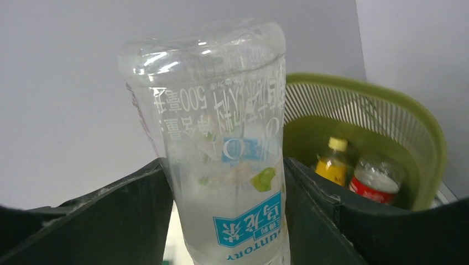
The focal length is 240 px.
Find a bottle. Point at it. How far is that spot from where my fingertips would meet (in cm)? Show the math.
Where the fingertips would meet: pixel (228, 160), depth ~ 14.9 cm
Bottle: pixel (331, 167), depth ~ 42.6 cm
Forward = object depth - fingertip depth = 42.6 - 14.9 = 27.7 cm
Right of the fingertips ~ 18.0 cm
Down from the fingertips ~ 4.6 cm
Distance = sqrt(forward**2 + right**2 + down**2) = sqrt(27.7**2 + 18.0**2 + 4.6**2) = 33.4 cm
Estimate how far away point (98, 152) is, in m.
0.61
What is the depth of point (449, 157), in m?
0.41
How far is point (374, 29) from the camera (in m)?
0.44
